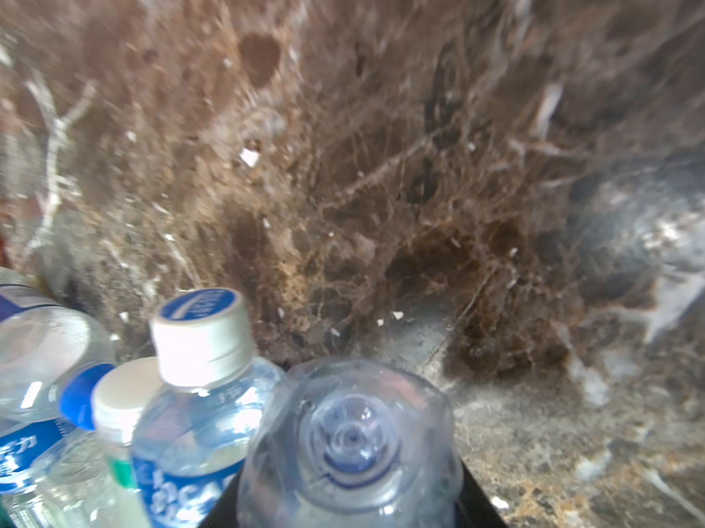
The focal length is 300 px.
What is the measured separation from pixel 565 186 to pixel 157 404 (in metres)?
0.145

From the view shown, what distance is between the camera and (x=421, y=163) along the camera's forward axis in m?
0.090

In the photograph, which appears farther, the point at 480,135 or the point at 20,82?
the point at 20,82

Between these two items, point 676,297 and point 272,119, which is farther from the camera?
point 272,119

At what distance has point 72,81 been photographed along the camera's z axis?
5.60 inches

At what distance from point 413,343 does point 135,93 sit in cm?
15.2

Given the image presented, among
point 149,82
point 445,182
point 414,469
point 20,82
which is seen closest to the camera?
point 414,469

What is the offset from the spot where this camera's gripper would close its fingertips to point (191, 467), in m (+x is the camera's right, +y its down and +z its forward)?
(-0.051, 0.010, 0.003)

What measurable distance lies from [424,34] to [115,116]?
140mm

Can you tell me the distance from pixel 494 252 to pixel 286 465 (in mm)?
78

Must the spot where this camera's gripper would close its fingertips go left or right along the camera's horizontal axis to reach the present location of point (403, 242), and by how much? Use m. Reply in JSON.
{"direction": "right", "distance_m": 0.019}

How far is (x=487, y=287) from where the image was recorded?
0.093 meters

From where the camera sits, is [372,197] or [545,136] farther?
[372,197]

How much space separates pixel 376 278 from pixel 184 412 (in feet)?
0.260

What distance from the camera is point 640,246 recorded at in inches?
2.95

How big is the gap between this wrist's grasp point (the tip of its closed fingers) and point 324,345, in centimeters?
4.2

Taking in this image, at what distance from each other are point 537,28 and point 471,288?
6.4 cm

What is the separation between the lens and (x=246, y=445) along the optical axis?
10.0cm

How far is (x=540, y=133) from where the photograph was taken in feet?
0.251

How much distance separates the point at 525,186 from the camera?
81mm

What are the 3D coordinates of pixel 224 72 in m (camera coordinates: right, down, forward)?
(-0.046, -0.064, 0.108)

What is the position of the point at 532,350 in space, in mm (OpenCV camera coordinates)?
(57, 26, 93)

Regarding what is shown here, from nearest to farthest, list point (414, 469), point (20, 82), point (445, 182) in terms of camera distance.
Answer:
point (414, 469)
point (445, 182)
point (20, 82)

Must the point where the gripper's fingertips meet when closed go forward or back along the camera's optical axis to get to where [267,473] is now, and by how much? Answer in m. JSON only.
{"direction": "back", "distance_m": 0.025}

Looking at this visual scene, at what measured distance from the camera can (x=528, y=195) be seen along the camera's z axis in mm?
82

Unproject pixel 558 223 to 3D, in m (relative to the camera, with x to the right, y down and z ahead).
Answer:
(0.056, -0.010, 0.081)

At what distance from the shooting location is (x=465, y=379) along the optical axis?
105 millimetres
